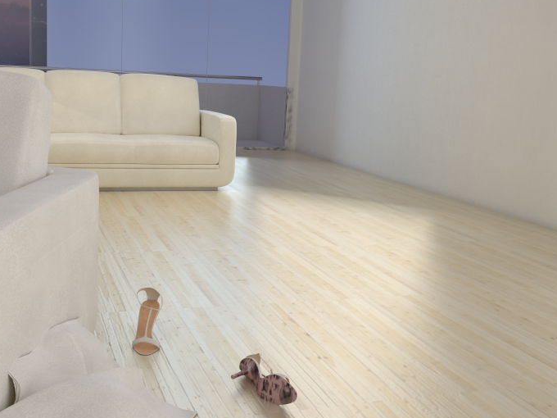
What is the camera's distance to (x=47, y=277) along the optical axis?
1.58 m

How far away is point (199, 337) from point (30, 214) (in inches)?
42.4

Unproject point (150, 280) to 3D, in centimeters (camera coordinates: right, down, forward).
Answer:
(-54, 30, 306)

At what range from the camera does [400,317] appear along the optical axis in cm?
275

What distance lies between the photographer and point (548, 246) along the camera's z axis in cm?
416

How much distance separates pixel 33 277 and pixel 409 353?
52.7 inches

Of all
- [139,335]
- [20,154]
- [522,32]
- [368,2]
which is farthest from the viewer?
[368,2]

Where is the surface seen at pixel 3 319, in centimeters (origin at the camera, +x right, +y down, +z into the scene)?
(-51, 20, 134)

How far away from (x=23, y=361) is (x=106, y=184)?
3911mm

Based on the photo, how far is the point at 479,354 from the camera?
2414mm

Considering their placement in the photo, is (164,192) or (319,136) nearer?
(164,192)

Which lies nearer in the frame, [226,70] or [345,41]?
[345,41]

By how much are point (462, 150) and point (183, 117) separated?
2.23 m

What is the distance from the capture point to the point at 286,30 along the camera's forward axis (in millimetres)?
8761

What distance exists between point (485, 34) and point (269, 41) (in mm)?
3829

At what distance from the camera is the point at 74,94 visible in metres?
5.63

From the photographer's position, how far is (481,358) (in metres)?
2.38

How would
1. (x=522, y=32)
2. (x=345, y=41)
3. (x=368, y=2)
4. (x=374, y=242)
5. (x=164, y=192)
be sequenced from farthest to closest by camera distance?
(x=345, y=41)
(x=368, y=2)
(x=164, y=192)
(x=522, y=32)
(x=374, y=242)

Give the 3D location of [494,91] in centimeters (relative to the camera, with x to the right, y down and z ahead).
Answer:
(155, -85, 525)

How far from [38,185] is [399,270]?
2.08 metres

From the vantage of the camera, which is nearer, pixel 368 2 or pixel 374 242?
pixel 374 242

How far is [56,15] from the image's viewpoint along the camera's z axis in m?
7.87

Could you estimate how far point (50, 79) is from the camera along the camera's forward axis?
5619mm
